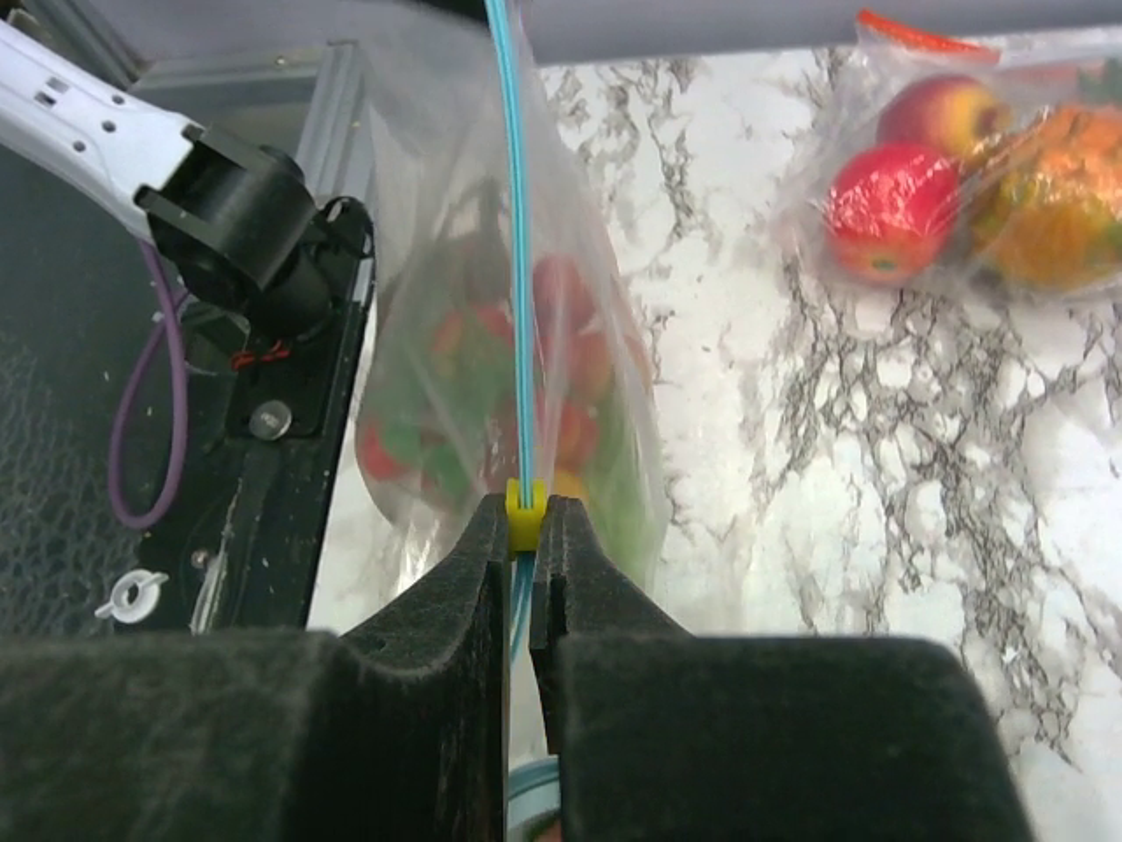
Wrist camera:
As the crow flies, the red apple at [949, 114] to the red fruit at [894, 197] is 0.072 metres.
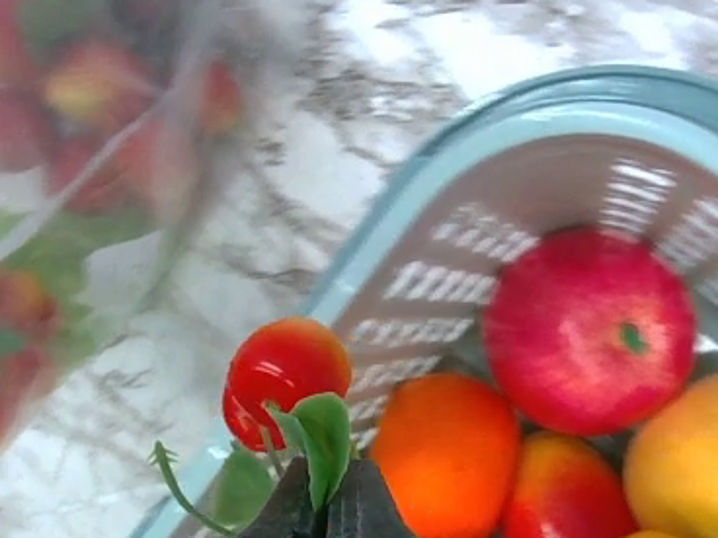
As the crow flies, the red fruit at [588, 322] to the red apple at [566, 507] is 0.075 metres.
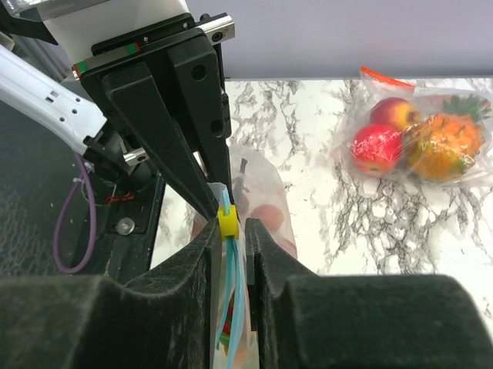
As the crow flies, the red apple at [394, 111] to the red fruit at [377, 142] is 0.071 metres.
